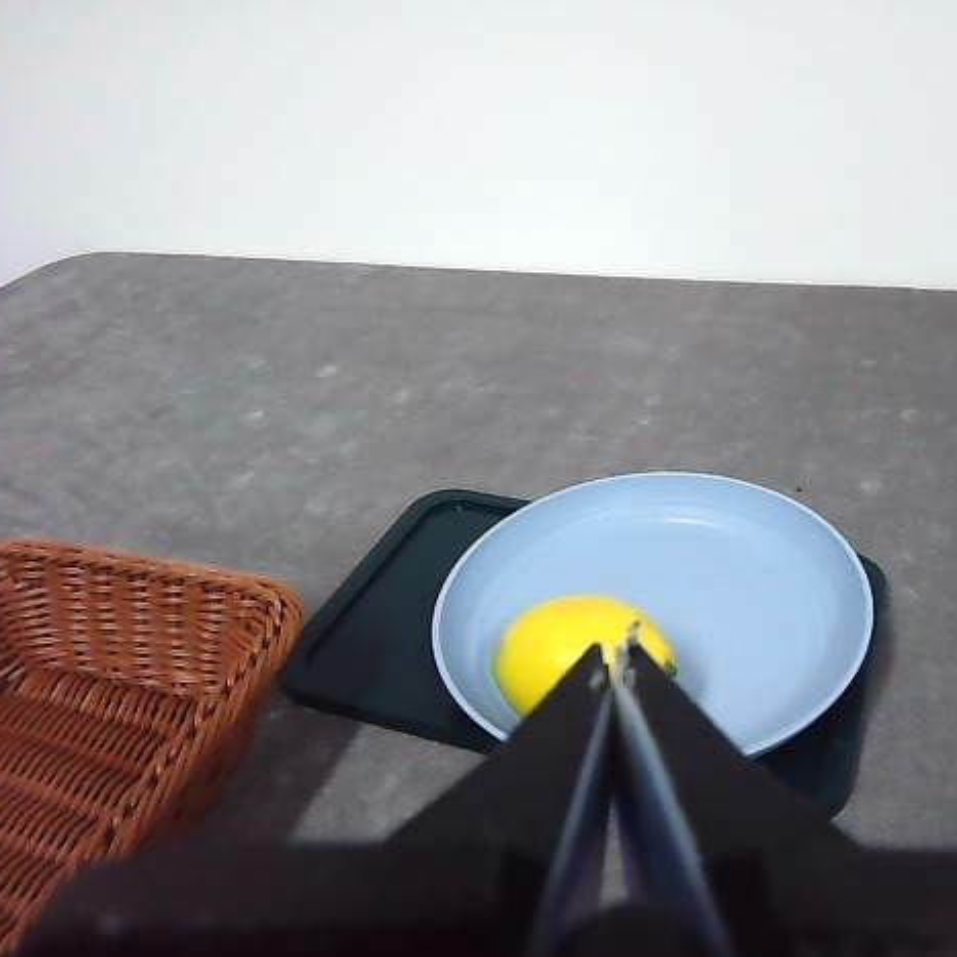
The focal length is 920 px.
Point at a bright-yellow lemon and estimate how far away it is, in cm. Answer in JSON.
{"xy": [558, 644], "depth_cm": 36.8}
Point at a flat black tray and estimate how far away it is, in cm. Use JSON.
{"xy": [378, 626], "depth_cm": 46.4}
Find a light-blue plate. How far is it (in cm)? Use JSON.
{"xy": [742, 574], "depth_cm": 45.7}
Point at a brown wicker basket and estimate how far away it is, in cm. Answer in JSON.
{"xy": [66, 697], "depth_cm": 43.6}
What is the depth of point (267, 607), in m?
0.402
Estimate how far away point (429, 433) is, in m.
0.622
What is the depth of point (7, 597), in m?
0.445
